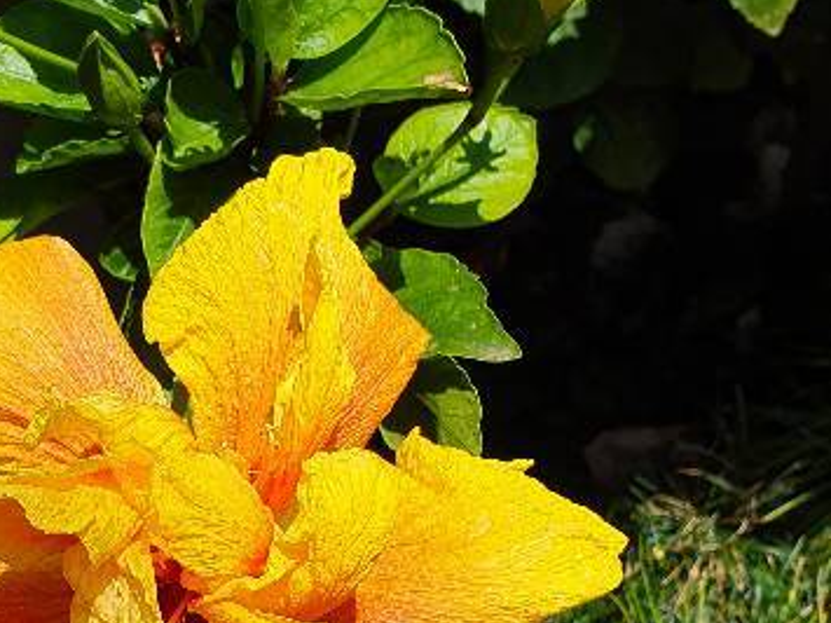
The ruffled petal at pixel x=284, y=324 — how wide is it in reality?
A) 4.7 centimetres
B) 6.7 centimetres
A)

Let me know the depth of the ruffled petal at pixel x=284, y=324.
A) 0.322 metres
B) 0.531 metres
B)

